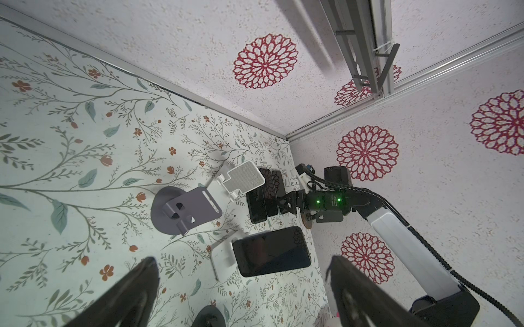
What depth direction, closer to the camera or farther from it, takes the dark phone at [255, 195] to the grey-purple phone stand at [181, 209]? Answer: Closer
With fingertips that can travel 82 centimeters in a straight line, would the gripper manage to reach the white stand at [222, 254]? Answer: Yes
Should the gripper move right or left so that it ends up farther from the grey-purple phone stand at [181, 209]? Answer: Right
